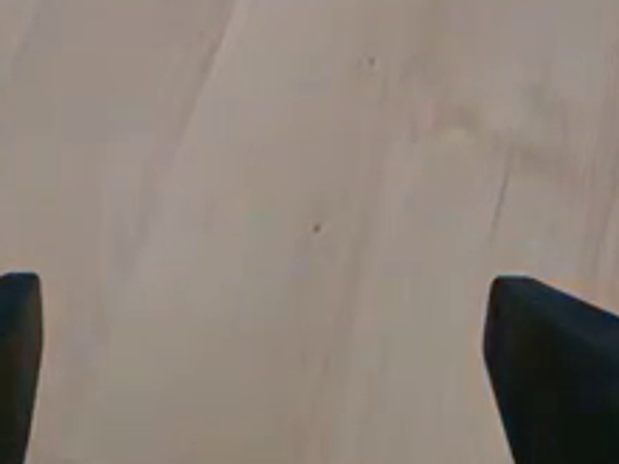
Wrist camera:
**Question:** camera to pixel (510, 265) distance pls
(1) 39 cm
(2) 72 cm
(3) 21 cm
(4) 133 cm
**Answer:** 3

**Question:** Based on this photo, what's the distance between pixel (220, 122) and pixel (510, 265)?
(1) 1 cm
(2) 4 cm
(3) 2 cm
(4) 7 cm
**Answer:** 4

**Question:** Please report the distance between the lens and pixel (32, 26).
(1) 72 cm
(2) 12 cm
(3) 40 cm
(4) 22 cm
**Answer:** 4

